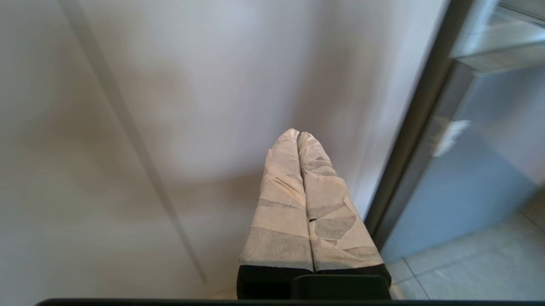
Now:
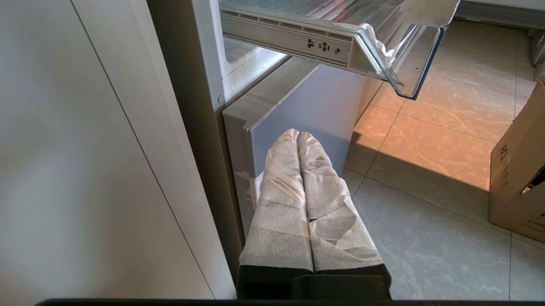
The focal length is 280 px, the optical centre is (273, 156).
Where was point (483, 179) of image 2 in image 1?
out of view
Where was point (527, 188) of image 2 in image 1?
out of view
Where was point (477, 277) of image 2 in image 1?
out of view
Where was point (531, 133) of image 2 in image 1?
out of view
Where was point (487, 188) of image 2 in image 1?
out of view
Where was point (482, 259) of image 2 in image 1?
out of view
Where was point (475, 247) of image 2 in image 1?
out of view
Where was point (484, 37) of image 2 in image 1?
out of view
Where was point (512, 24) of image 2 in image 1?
out of view
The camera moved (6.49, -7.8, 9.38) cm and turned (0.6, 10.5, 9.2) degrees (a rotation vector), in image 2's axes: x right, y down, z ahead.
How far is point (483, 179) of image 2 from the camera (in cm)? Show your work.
Match in image 1: out of view, so can't triangulate
Estimated depth ~ 132.2 cm
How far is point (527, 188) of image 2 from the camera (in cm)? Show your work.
Match in image 1: out of view, so can't triangulate
Estimated depth ~ 98.8 cm
